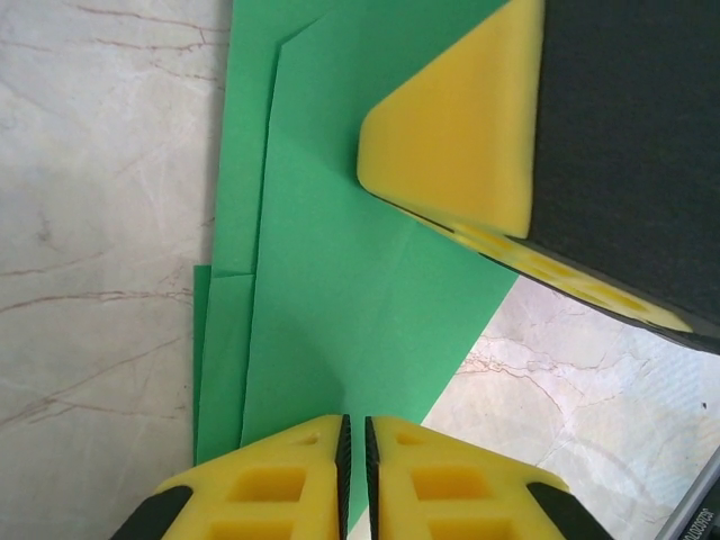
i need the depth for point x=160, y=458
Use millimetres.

Looks like 74 mm.

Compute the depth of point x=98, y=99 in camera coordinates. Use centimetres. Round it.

Somewhere near 7 cm.

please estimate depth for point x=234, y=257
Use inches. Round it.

Roughly 3 in.

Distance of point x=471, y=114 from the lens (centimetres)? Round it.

About 7 cm from the camera.

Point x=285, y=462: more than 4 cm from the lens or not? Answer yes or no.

Yes

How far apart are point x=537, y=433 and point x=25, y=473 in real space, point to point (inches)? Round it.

It's about 6 in.

